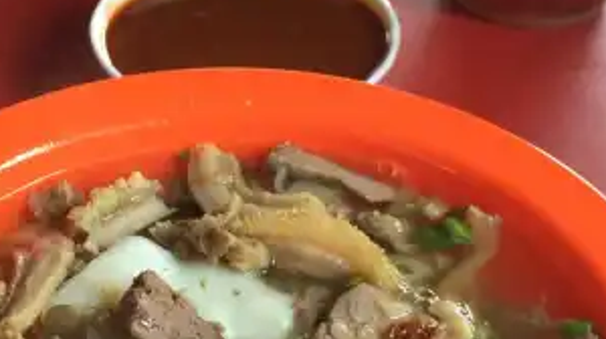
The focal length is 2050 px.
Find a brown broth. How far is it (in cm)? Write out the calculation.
Location: (247, 27)
Edge pixels: (110, 25), (384, 29)
Apparent size = sqrt((384 - 110)^2 + (29 - 25)^2) = 274 px
Physical size: about 7.4 cm
Depth = focal length * physical size / apparent size = 2050 * 7.4 / 274 = 55.4 cm
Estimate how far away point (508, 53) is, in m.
0.575
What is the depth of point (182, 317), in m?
0.430
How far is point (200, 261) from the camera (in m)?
0.456
